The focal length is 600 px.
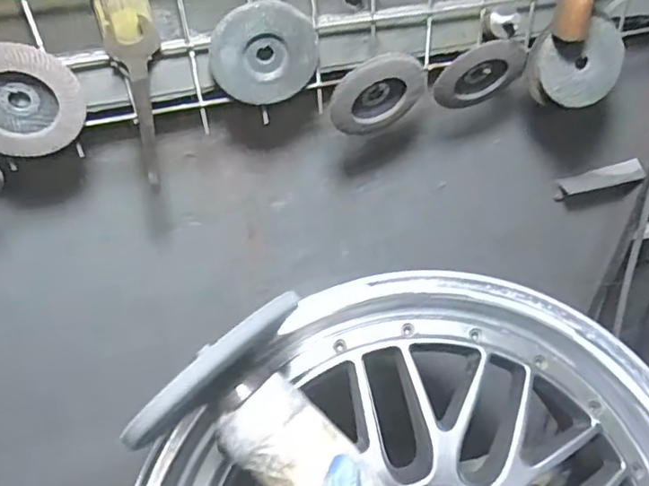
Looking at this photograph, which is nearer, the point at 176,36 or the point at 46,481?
the point at 176,36

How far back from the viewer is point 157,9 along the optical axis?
0.49 m

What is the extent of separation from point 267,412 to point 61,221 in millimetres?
362

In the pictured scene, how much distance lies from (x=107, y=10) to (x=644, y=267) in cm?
93.8

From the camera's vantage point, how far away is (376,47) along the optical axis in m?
0.55

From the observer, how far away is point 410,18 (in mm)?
544

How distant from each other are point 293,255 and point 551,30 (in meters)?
0.38

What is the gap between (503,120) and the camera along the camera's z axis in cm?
68.7

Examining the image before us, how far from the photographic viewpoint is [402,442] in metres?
0.54

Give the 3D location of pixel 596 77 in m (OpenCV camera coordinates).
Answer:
(0.272, -0.166, 0.585)

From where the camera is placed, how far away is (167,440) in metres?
0.49

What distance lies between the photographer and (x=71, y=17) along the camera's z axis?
47.5 centimetres

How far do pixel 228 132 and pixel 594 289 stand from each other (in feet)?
1.90

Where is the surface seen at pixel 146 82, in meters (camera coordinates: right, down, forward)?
(-0.148, -0.134, 0.508)

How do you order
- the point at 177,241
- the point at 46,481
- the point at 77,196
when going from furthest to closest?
the point at 46,481, the point at 177,241, the point at 77,196

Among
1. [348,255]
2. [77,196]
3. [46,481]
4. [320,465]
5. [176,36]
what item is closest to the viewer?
[320,465]

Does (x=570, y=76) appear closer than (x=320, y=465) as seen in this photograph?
No

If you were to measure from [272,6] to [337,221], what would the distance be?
0.966 ft

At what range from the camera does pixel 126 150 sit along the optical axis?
0.59m

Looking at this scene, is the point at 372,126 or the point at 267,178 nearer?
the point at 372,126

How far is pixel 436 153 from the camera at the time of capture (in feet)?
2.29

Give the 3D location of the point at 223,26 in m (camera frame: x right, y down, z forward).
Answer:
(-0.082, -0.175, 0.490)

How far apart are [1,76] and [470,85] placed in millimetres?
408
